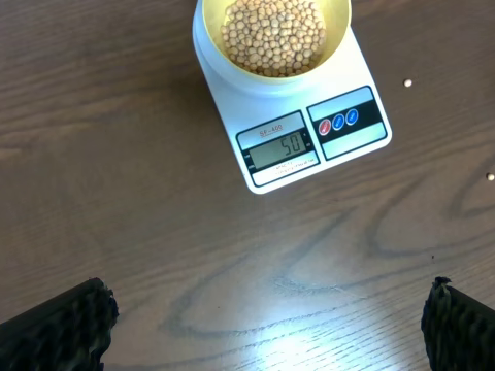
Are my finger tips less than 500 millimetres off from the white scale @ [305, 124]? Yes
